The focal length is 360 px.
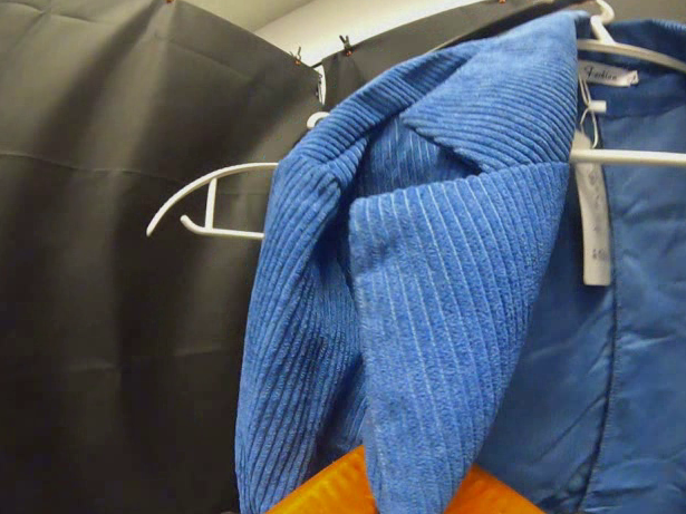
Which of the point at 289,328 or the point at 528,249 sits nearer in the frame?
the point at 528,249

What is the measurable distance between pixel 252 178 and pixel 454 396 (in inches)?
31.37

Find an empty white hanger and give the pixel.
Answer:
[237,171]

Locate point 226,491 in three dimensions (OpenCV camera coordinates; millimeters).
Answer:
(-259, 516, 536)

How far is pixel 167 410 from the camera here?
1.687 ft

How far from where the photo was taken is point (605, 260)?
16.0 cm

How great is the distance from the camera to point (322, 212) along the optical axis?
0.415 feet

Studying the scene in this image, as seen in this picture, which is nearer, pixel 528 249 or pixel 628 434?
pixel 528 249

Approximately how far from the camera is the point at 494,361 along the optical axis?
0.285 feet

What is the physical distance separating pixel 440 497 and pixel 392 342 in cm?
5.5

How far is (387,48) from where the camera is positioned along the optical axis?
0.916 metres

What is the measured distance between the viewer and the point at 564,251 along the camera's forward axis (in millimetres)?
170

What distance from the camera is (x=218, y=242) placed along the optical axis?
694 mm

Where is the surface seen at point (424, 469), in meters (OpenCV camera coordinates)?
(0.019, 0.067, 0.080)

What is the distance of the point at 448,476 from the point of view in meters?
0.078

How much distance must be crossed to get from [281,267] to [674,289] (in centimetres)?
21.1

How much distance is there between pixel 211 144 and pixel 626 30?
2.528 ft

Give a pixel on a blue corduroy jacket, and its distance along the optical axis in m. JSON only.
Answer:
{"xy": [453, 280], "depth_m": 0.094}

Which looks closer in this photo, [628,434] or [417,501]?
[417,501]
